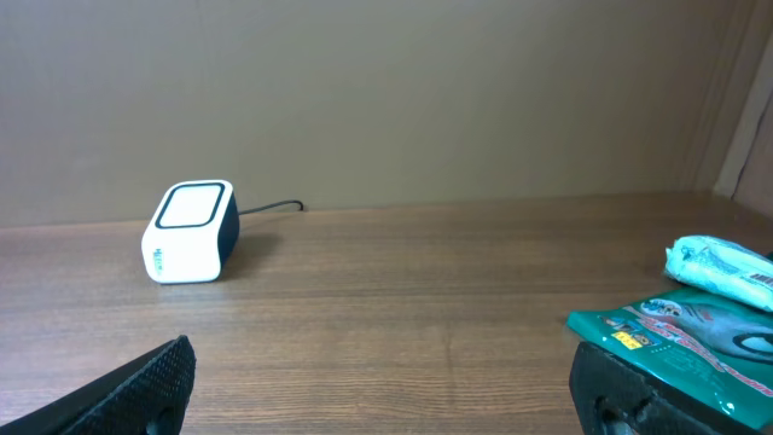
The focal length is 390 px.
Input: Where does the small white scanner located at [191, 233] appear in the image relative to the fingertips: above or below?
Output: Above
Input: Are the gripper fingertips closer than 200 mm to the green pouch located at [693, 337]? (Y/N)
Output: N
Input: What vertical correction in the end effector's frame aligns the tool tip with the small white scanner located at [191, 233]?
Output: Down: 135 mm
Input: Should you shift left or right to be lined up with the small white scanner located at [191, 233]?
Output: Left
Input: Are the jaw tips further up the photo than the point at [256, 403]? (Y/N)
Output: Y
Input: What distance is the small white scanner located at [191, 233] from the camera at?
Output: 451 mm
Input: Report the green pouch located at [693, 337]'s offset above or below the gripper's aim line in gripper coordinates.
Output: Down: 164 mm
